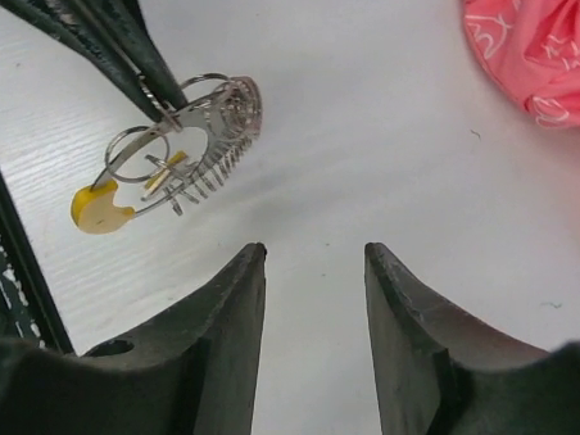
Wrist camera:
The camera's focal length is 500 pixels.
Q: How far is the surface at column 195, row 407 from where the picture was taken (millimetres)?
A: Around 68 millimetres
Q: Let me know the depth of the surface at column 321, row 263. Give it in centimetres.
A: Around 33.8 centimetres
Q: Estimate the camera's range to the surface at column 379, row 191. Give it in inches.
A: Around 13.6 inches
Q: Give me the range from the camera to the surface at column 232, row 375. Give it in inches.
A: Around 3.7 inches
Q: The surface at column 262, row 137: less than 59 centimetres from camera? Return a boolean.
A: True
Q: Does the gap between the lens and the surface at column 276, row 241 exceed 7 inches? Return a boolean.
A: True
